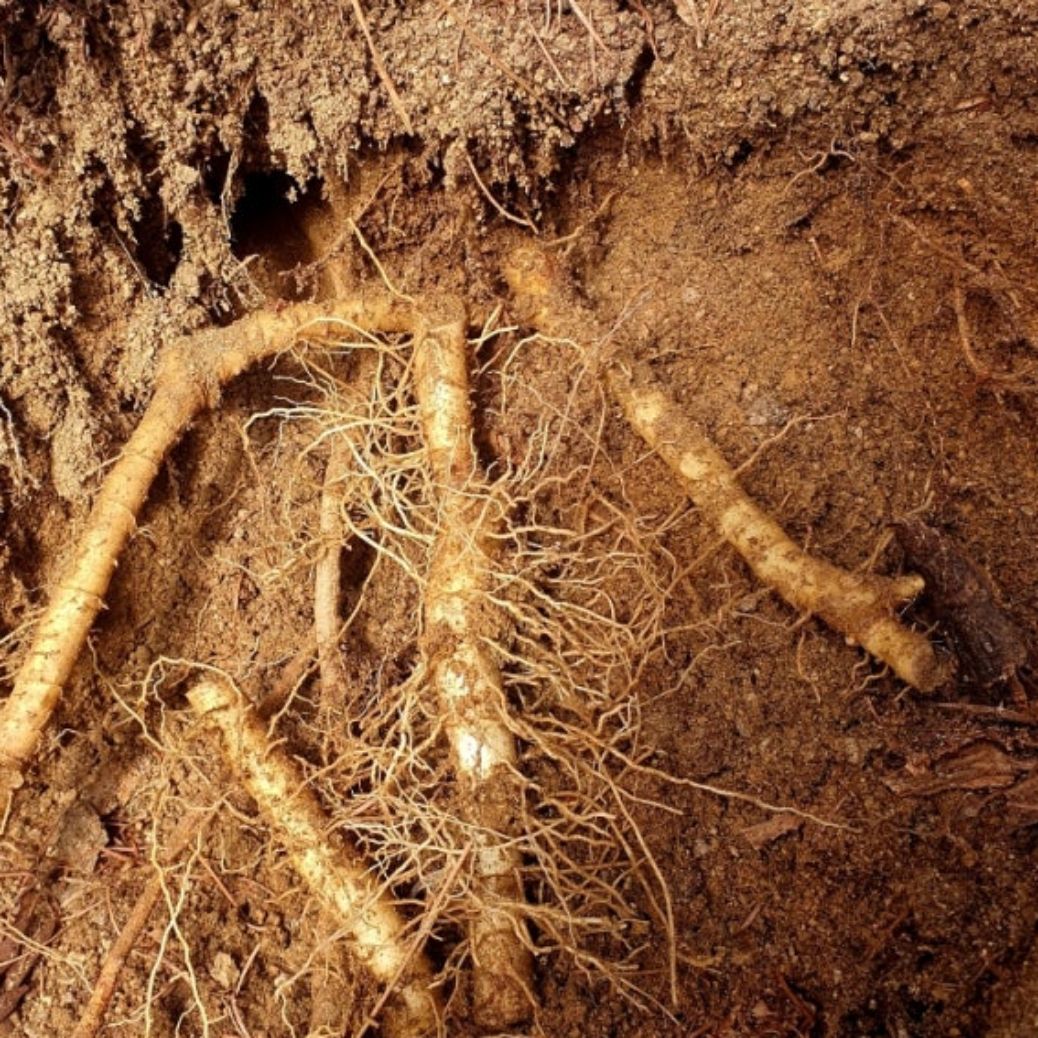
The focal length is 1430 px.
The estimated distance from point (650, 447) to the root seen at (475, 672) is 104 millimetres.
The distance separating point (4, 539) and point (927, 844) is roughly 328 millimetres.
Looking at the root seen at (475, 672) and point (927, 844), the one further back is the root seen at (475, 672).
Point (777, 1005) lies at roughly 422 millimetres from the camera.
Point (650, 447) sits 520 millimetres from the camera.
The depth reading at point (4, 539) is 521 millimetres.
